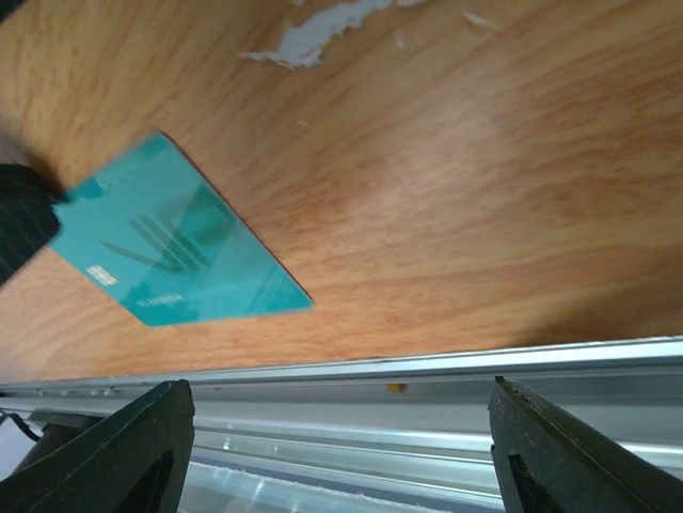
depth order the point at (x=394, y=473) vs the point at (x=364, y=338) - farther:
the point at (x=394, y=473)
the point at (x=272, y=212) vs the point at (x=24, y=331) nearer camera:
the point at (x=272, y=212)
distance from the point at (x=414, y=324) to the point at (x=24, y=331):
23.9cm
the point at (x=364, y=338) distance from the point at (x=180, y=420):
4.8cm
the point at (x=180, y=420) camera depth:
9.6cm
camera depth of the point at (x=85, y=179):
10.1cm
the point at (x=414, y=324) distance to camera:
9.7cm
